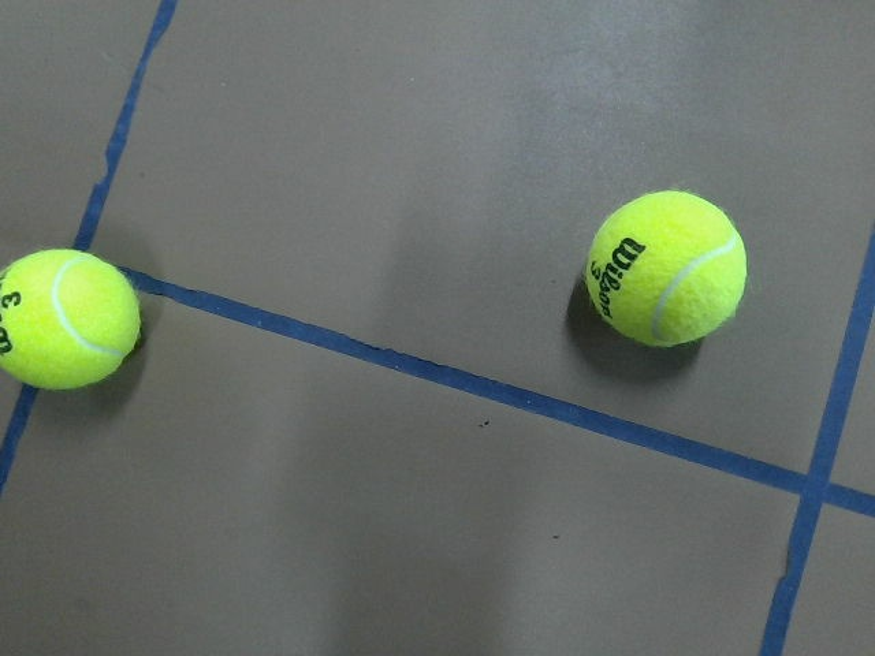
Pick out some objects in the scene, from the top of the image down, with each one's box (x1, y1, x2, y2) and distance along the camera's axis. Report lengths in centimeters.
yellow tennis ball: [584, 191, 746, 347]; 25.6 cm
yellow tennis ball: [0, 249, 139, 390]; 28.8 cm

